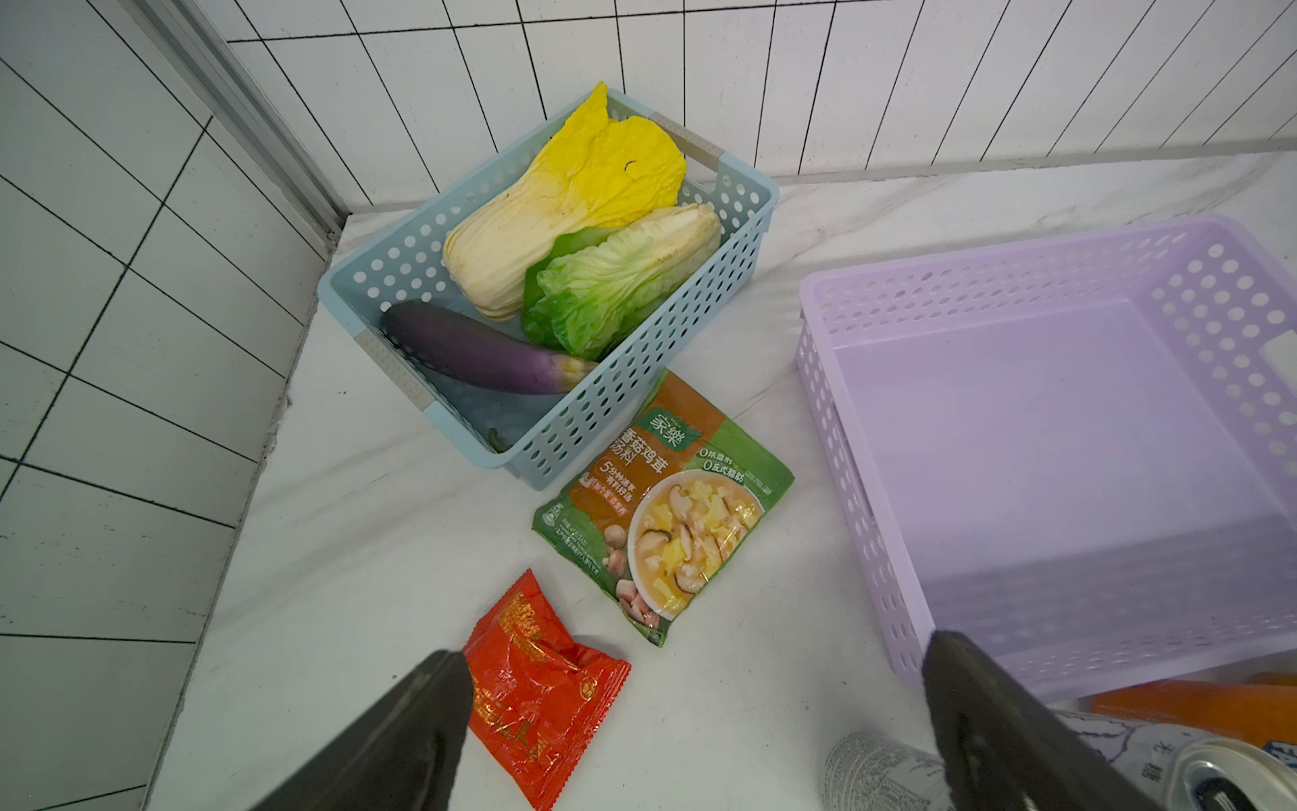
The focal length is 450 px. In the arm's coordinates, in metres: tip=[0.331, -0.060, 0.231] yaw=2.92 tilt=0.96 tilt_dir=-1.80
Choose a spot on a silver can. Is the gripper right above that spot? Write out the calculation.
Silver can: at (880, 775)
Spot straight below the gripper: (668, 667)
Offset right in the picture ~ 0.093 m
Offset up in the picture ~ -0.040 m
Picture right, in the arm's axes = (cos(yaw), sin(yaw)) = (cos(2.92), sin(2.92)) = (-0.976, 0.220)
Picture up, in the arm's axes = (-sin(yaw), cos(yaw)) = (-0.220, -0.976)
Move = offset right * picture right + offset up * picture up = 0.093 * (-0.976, 0.220) + (-0.040) * (-0.220, -0.976) = (-0.082, 0.059) m
Target = tip + move = (0.331, -0.060) + (-0.082, 0.059) = (0.249, -0.001) m
Distance to move = sqrt((-0.082)**2 + 0.059**2) = 0.101 m
Lined up (within 0.02 m)? 0.101 >= 0.02, so no
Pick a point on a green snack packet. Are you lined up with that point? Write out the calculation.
Green snack packet: at (650, 522)
Spot straight below the gripper: (668, 667)
Offset right in the picture ~ -0.012 m
Offset up in the picture ~ 0.083 m
Picture right, in the arm's axes = (cos(yaw), sin(yaw)) = (cos(2.92), sin(2.92)) = (-0.976, 0.220)
Picture up, in the arm's axes = (-sin(yaw), cos(yaw)) = (-0.220, -0.976)
Move = offset right * picture right + offset up * picture up = -0.012 * (-0.976, 0.220) + 0.083 * (-0.220, -0.976) = (-0.007, -0.084) m
Target = tip + move = (0.331, -0.060) + (-0.007, -0.084) = (0.324, -0.144) m
Distance to move = sqrt((-0.007)**2 + (-0.084)**2) = 0.084 m
Lined up (within 0.02 m)? 0.084 >= 0.02, so no
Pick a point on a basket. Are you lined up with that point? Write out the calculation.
Basket: at (1051, 392)
Spot straight below the gripper: (668, 667)
Offset right in the picture ~ 0.306 m
Offset up in the picture ~ 0.182 m
Picture right, in the arm's axes = (cos(yaw), sin(yaw)) = (cos(2.92), sin(2.92)) = (-0.976, 0.220)
Picture up, in the arm's axes = (-sin(yaw), cos(yaw)) = (-0.220, -0.976)
Move = offset right * picture right + offset up * picture up = 0.306 * (-0.976, 0.220) + 0.182 * (-0.220, -0.976) = (-0.339, -0.110) m
Target = tip + move = (0.331, -0.060) + (-0.339, -0.110) = (-0.008, -0.170) m
Distance to move = sqrt((-0.339)**2 + (-0.110)**2) = 0.356 m
Lined up (within 0.02 m)? 0.356 >= 0.02, so no
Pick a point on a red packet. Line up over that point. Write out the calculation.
Red packet: at (547, 685)
Spot straight below the gripper: (668, 667)
Offset right in the picture ~ -0.072 m
Offset up in the picture ~ -0.009 m
Picture right, in the arm's axes = (cos(yaw), sin(yaw)) = (cos(2.92), sin(2.92)) = (-0.976, 0.220)
Picture up, in the arm's axes = (-sin(yaw), cos(yaw)) = (-0.220, -0.976)
Move = offset right * picture right + offset up * picture up = -0.072 * (-0.976, 0.220) + (-0.009) * (-0.220, -0.976) = (0.072, -0.007) m
Target = tip + move = (0.331, -0.060) + (0.072, -0.007) = (0.403, -0.067) m
Distance to move = sqrt(0.072**2 + (-0.007)**2) = 0.072 m
Already lined up (within 0.02 m)? 0.072 >= 0.02, so no
